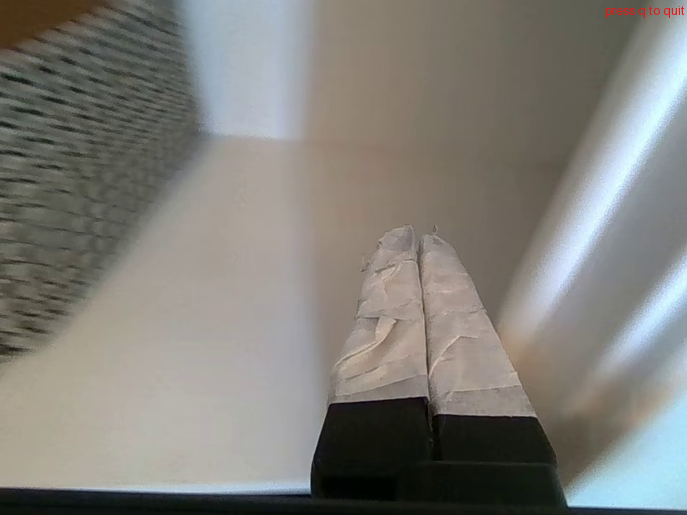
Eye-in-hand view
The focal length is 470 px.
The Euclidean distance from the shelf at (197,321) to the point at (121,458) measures 5in.
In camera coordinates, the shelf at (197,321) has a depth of 17in.
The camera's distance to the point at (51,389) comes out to 14in.
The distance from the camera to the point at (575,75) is 25in.
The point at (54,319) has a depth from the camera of 15in.
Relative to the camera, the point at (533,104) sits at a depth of 26in.
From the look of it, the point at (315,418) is 14in from the camera.
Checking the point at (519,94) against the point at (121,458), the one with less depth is the point at (121,458).
